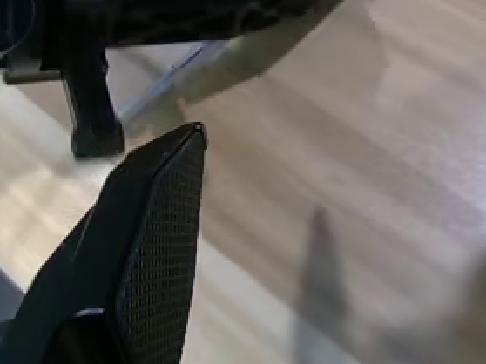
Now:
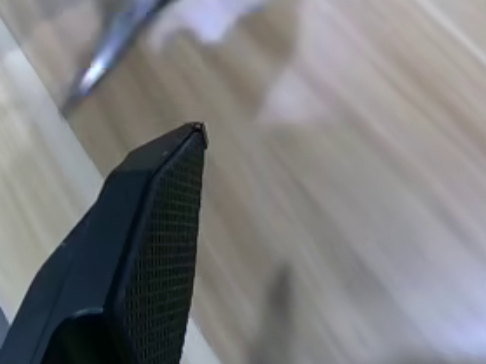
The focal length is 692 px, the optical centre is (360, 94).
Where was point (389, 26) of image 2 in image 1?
out of view
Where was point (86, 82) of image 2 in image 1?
hidden
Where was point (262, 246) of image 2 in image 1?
[216, 127]
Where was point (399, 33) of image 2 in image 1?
out of view
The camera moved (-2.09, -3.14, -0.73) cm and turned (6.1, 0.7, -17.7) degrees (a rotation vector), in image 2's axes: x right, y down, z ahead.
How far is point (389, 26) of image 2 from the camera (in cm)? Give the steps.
Match in image 1: out of view, so can't triangulate
Estimated depth: about 25.2 cm
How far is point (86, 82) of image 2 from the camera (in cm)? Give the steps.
Match in image 1: hidden, so can't triangulate
Estimated depth: about 26.1 cm
